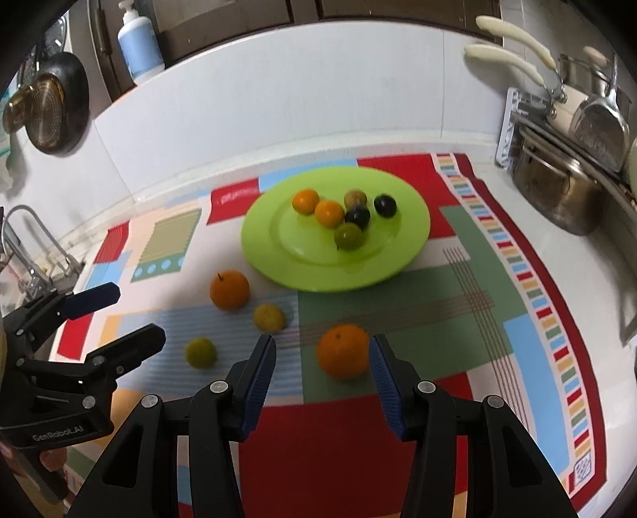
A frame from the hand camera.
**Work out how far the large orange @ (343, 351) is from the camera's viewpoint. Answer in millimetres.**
Close to 159mm.

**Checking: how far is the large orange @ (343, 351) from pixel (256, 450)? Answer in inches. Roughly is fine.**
4in or so.

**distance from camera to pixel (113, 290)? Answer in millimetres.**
Its depth is about 145mm.

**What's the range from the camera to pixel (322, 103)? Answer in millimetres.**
Close to 295mm.

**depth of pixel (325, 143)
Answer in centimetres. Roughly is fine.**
Around 34cm.

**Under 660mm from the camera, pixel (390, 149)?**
yes

